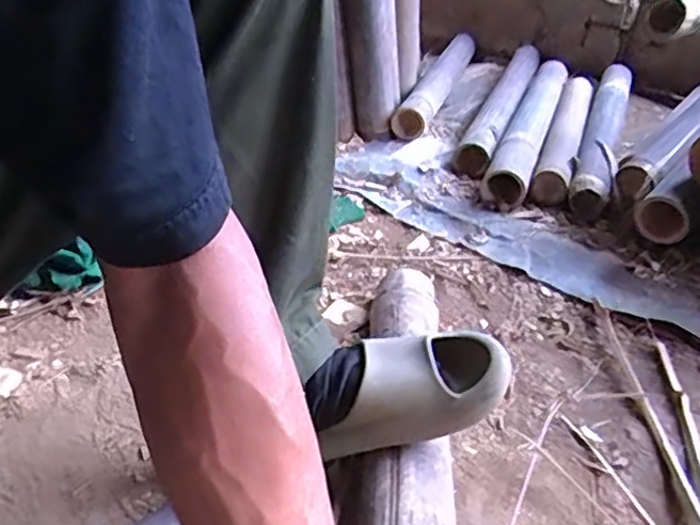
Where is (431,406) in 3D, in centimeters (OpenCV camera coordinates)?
(6.1, 10.8, 48.4)

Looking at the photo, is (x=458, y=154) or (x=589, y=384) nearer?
(x=589, y=384)

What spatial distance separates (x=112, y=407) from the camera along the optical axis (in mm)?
632

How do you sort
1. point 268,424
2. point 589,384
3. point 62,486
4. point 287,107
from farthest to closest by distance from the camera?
point 589,384, point 62,486, point 287,107, point 268,424

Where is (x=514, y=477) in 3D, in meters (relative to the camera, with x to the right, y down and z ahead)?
(0.148, 0.193, 0.577)

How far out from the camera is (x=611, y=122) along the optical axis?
1.10 meters

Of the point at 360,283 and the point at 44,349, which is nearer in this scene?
the point at 44,349

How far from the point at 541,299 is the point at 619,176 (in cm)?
23.8

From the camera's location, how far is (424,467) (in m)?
0.48

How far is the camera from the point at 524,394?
0.67 meters

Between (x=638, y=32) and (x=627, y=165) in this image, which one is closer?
(x=627, y=165)

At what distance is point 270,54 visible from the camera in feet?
1.33

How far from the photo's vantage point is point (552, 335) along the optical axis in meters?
0.74

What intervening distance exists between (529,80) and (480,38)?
0.27 metres

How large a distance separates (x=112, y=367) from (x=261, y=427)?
0.46 meters

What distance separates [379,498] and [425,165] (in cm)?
67.6

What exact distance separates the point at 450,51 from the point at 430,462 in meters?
1.11

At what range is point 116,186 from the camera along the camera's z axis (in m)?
0.24

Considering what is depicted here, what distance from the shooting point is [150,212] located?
255 mm

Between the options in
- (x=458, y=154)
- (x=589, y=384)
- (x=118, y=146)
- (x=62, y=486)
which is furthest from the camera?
(x=458, y=154)

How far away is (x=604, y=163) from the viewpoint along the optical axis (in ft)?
3.24

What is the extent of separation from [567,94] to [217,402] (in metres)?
1.12

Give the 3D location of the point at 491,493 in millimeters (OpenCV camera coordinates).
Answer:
(123, 201, 559)
